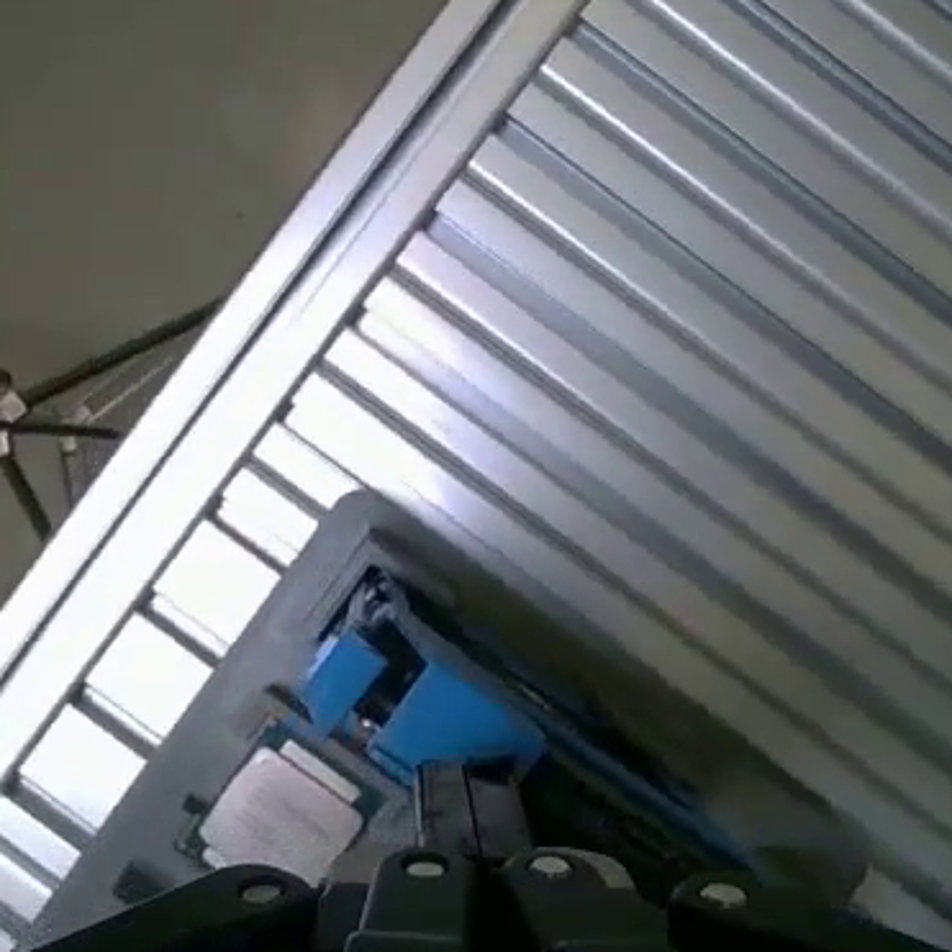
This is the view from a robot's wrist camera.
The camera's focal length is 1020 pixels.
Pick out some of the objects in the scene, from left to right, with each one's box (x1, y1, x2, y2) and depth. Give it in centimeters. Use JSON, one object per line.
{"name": "blue plastic part", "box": [300, 631, 387, 736], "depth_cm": 19.2}
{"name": "blue plastic part", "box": [370, 665, 547, 780], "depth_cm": 18.6}

